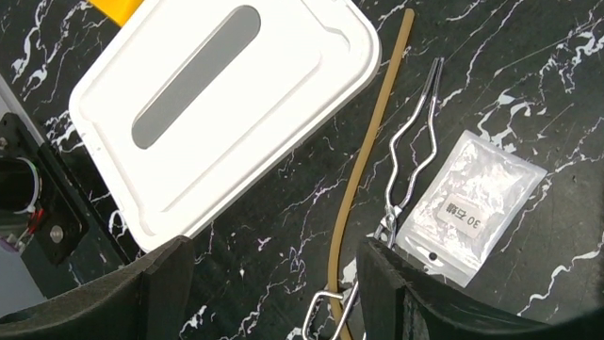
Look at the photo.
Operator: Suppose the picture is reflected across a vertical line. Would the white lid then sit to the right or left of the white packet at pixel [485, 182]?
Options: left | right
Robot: right
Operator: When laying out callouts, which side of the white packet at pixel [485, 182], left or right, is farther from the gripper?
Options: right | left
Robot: right
